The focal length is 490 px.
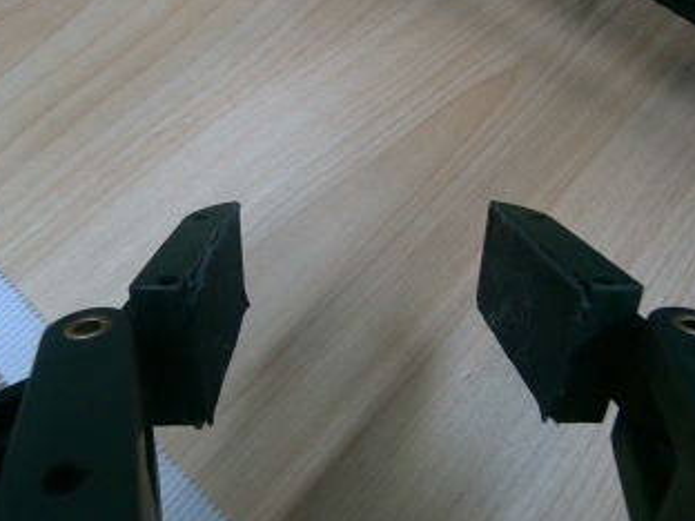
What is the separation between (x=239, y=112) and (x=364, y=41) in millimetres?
51

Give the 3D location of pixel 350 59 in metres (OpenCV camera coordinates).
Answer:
(0.001, -0.068, 0.162)

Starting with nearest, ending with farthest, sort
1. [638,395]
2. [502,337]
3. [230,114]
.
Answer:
[638,395]
[502,337]
[230,114]

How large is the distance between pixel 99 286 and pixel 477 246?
0.338ft

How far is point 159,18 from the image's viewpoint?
164mm

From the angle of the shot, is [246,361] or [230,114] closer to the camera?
[246,361]

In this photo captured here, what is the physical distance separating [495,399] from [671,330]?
0.185ft

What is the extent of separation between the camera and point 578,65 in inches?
6.61

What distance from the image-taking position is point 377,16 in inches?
6.72

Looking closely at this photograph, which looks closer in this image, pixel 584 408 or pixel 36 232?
pixel 584 408

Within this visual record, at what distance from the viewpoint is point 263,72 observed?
0.16 m

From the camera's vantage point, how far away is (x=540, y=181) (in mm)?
148

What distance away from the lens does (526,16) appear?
176 mm

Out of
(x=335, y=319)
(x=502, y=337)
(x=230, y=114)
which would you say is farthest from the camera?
(x=230, y=114)

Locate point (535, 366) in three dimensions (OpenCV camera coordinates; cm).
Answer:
(3.4, 1.9, 8.8)

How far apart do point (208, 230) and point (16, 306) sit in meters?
0.07

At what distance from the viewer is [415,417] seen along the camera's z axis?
11.7 cm

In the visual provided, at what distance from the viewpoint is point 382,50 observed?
0.16 metres

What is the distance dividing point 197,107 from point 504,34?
110 millimetres

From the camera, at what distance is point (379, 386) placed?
120mm

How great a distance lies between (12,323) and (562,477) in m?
0.14

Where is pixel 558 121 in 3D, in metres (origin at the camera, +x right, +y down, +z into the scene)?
(0.068, -0.045, 0.158)

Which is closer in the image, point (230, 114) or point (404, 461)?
point (404, 461)
